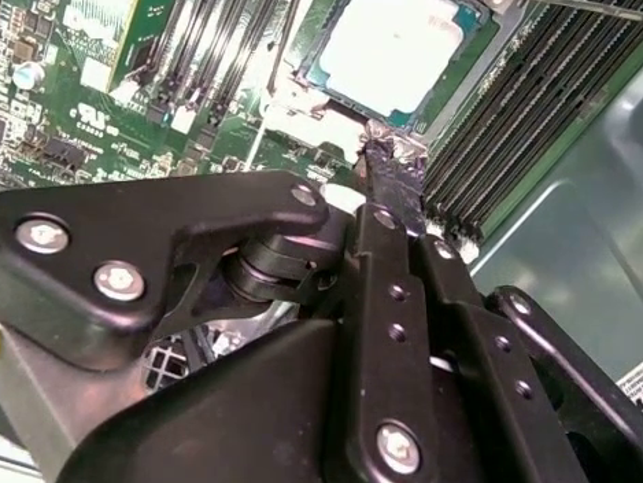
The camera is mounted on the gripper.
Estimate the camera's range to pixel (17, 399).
2.8in.

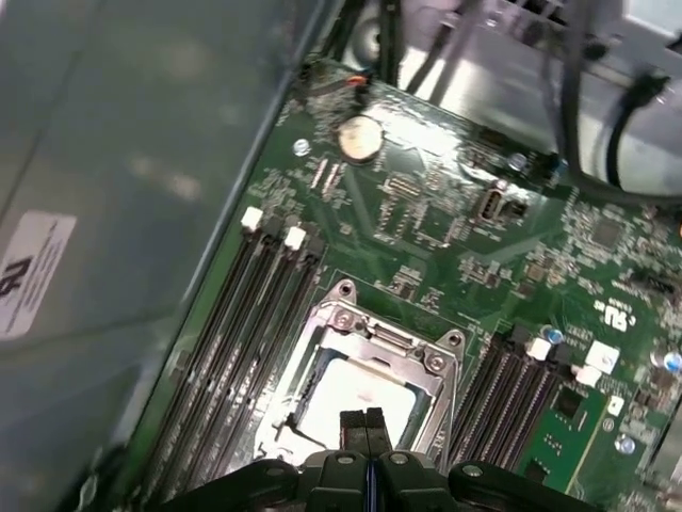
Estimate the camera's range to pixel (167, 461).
7.8in.

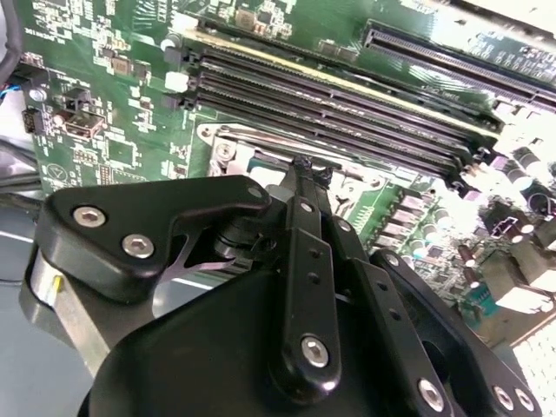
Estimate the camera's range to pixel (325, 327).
2.7in.

